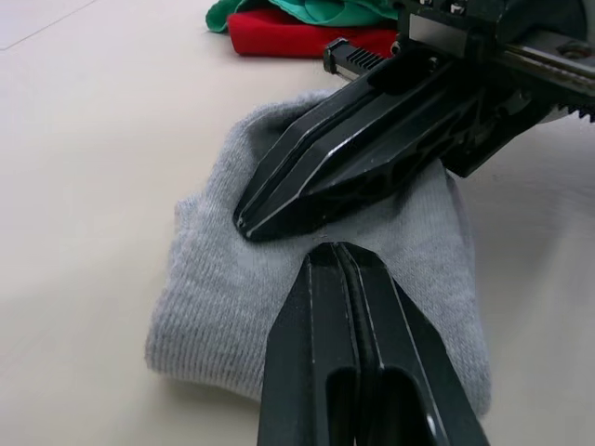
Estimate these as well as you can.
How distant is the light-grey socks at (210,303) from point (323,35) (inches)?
About 8.1 inches, straight-line.
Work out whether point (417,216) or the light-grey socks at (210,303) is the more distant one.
Point (417,216) is more distant.
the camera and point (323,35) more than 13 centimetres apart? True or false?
true
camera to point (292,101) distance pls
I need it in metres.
Approximately 0.124 metres.
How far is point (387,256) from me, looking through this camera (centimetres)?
That's 10.0 centimetres.
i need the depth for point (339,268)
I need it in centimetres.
The camera is 7.5 centimetres from point (339,268).
